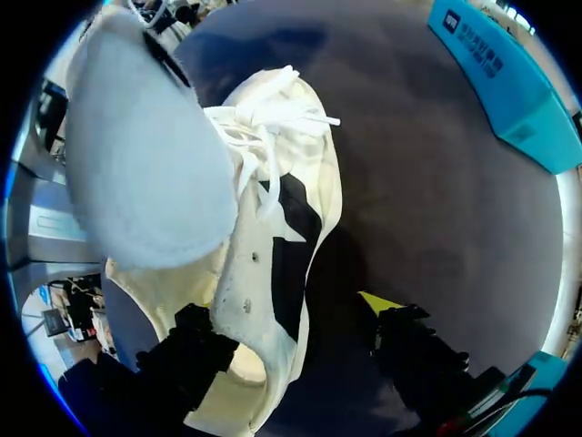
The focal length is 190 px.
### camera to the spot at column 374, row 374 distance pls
0.135m

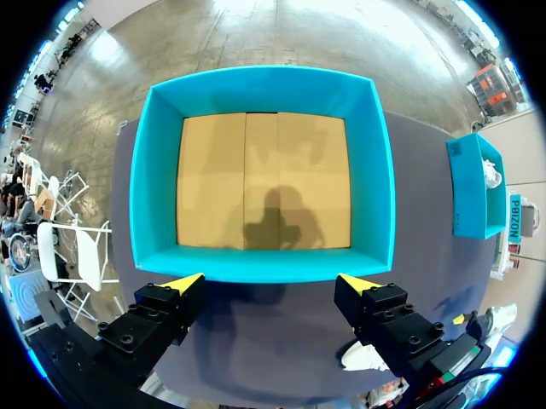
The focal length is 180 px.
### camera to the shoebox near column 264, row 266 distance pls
0.242m

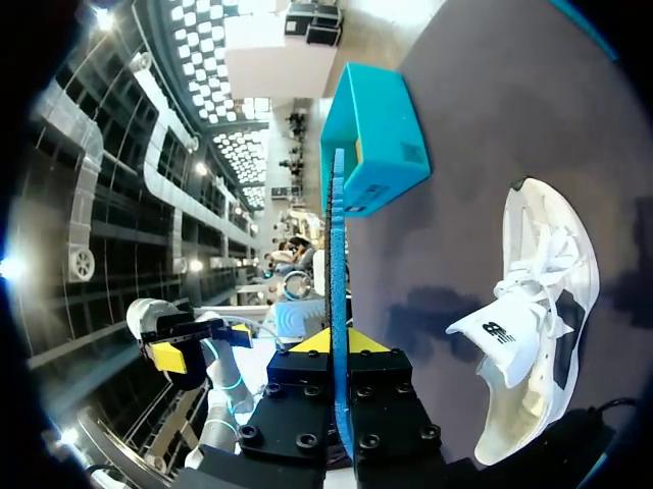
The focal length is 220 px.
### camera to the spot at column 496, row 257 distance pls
0.237m

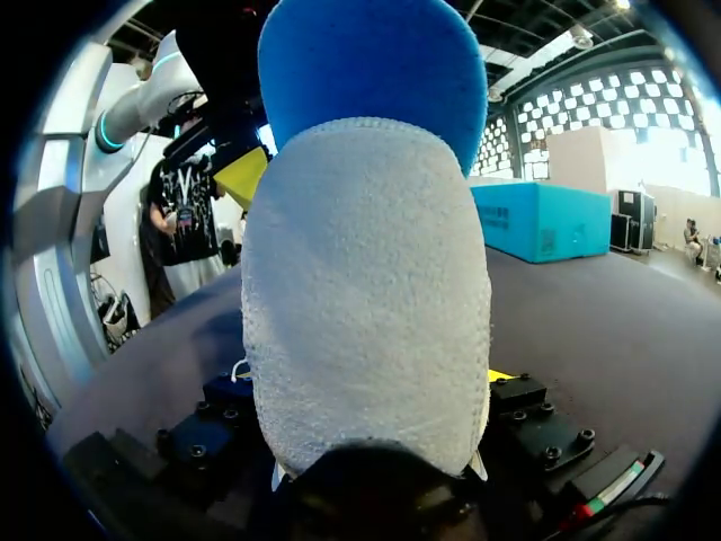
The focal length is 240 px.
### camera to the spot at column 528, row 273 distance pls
0.310m

